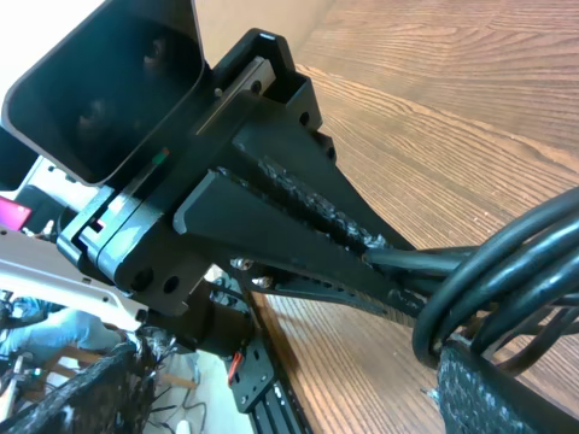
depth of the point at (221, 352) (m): 0.488
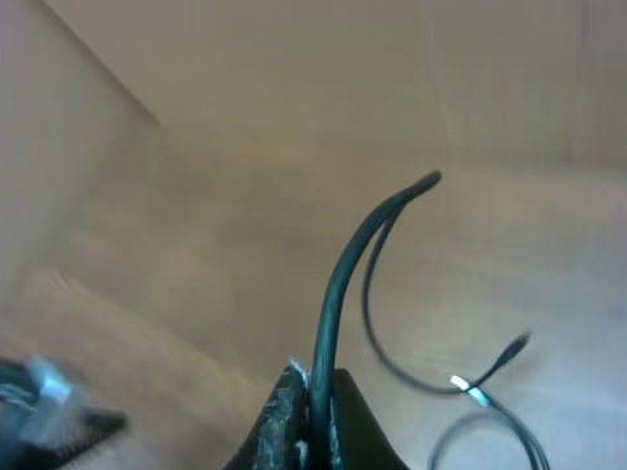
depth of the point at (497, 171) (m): 0.542
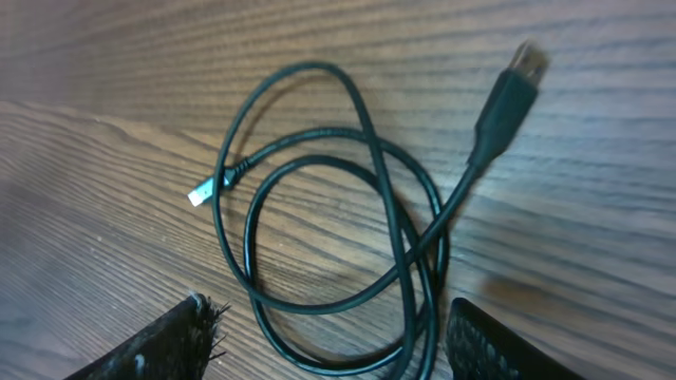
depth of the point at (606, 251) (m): 0.114
